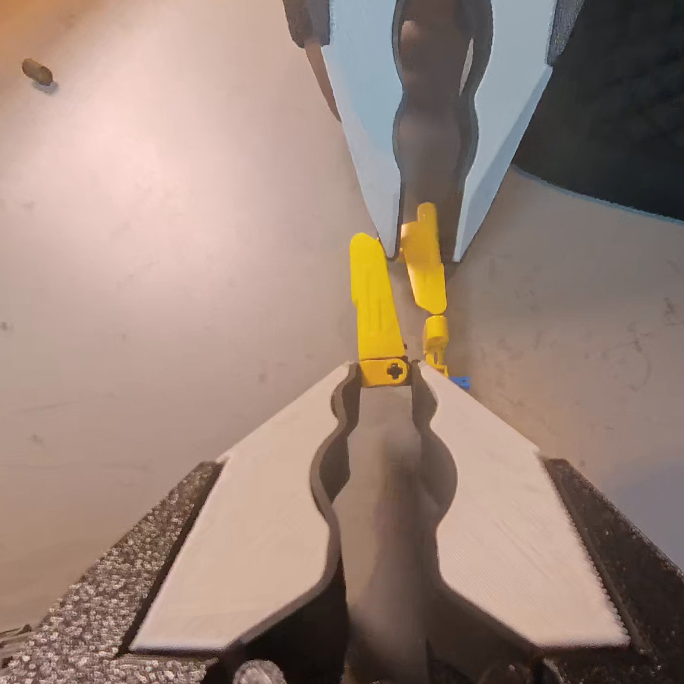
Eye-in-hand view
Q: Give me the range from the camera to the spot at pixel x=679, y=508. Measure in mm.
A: 143
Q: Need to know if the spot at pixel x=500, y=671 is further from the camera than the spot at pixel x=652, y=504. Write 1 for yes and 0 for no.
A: 0
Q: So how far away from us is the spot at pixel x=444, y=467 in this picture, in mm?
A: 96
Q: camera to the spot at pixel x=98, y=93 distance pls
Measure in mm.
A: 243
